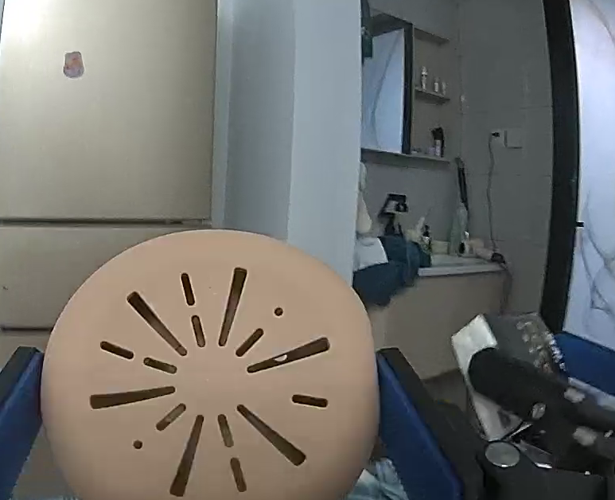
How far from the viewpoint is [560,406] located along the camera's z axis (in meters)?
0.14

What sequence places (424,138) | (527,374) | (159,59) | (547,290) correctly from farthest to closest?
(424,138), (547,290), (159,59), (527,374)

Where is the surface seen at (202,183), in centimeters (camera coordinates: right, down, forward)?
(-24.7, -15.7, 113.1)

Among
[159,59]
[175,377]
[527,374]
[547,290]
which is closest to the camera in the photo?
[175,377]

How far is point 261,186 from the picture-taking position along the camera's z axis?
1.50 m

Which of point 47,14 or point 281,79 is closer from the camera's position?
point 47,14

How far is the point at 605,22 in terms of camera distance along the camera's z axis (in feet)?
5.28

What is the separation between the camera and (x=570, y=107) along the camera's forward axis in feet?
5.92

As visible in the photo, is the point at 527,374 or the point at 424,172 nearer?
the point at 527,374

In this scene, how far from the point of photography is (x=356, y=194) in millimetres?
1467

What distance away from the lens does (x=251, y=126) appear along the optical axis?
60.62 inches

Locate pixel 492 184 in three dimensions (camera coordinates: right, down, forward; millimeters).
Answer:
(872, -289, 2160)

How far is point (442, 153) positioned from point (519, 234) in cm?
52.0

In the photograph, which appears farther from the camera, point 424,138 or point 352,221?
point 424,138

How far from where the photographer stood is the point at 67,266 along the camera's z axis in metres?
0.99

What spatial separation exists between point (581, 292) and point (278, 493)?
2.09m

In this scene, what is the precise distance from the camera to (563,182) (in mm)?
1869

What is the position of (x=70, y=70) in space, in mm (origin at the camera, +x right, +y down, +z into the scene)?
(-509, -396, 928)

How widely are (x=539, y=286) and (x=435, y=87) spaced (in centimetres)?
100.3

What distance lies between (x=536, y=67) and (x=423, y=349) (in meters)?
1.31

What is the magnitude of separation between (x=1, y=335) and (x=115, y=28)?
2.475 feet

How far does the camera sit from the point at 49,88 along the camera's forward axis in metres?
0.91

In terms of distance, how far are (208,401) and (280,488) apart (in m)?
0.03
